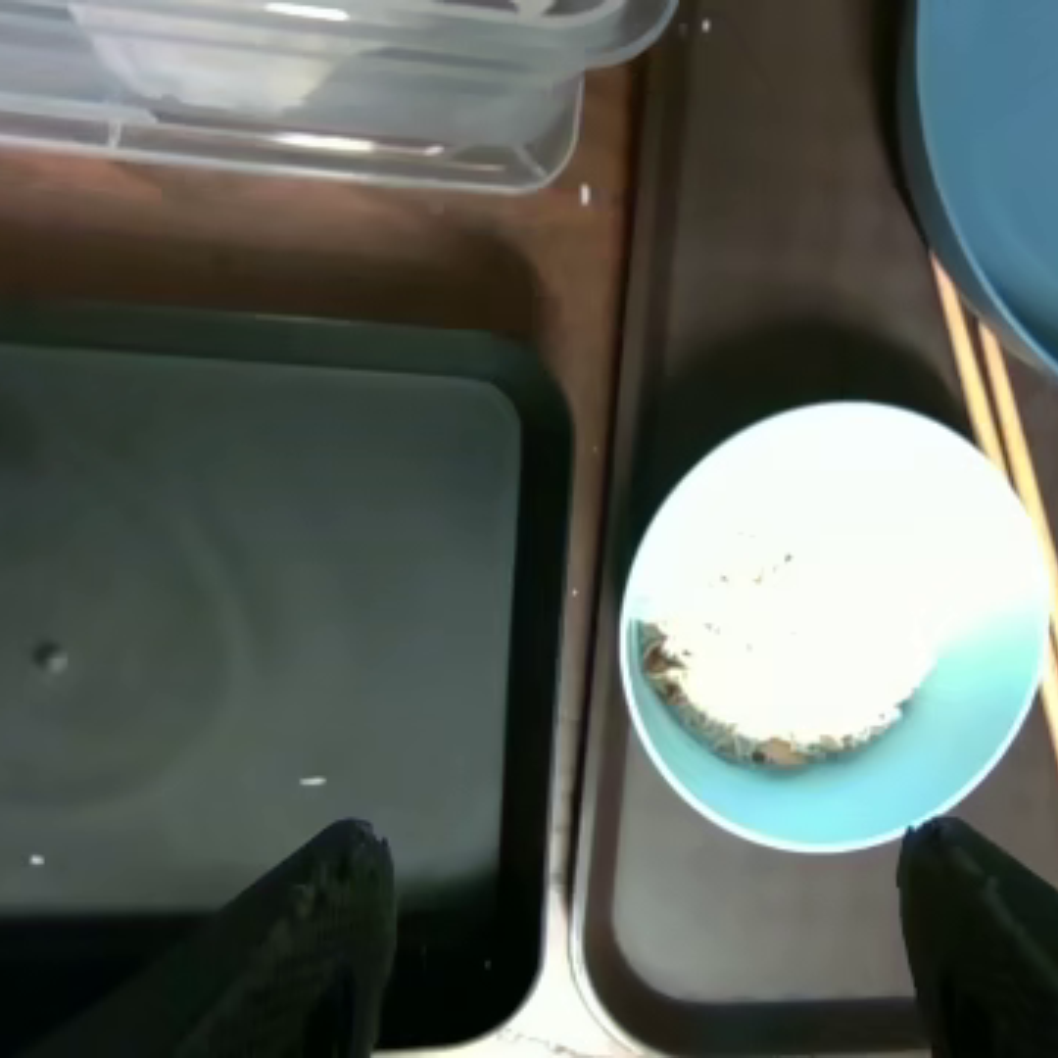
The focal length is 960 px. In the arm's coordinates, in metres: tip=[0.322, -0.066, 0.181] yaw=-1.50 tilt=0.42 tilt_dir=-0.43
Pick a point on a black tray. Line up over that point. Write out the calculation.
Black tray: at (133, 553)
Going straight down, the gripper lands at: (497, 590)
Offset right in the picture ~ -0.098 m
Offset up in the picture ~ 0.012 m
Picture right, in the arm's axes = (cos(yaw), sin(yaw)) = (cos(-1.50), sin(-1.50)) = (0.071, -0.997)
Picture up, in the arm's axes = (-sin(yaw), cos(yaw)) = (0.997, 0.071)
Move = offset right * picture right + offset up * picture up = -0.098 * (0.071, -0.997) + 0.012 * (0.997, 0.071) = (0.005, 0.099) m
New position = tip + move = (0.322, -0.066) + (0.005, 0.099) = (0.327, 0.033) m
Distance to move = sqrt(0.005**2 + 0.099**2) = 0.099 m
Lined up to begin with (within 0.02 m)? 0.099 >= 0.02, so no
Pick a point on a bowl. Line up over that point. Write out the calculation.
Bowl: at (871, 489)
Going straight down, the gripper lands at: (497, 590)
Offset right in the picture ~ 0.105 m
Offset up in the picture ~ 0.032 m
Picture right, in the arm's axes = (cos(yaw), sin(yaw)) = (cos(-1.50), sin(-1.50)) = (0.071, -0.997)
Picture up, in the arm's axes = (-sin(yaw), cos(yaw)) = (0.997, 0.071)
Move = offset right * picture right + offset up * picture up = 0.105 * (0.071, -0.997) + 0.032 * (0.997, 0.071) = (0.039, -0.102) m
New position = tip + move = (0.322, -0.066) + (0.039, -0.102) = (0.361, -0.168) m
Distance to move = sqrt(0.039**2 + (-0.102)**2) = 0.109 m
Lined up to begin with (within 0.02 m)? 0.109 >= 0.02, so no
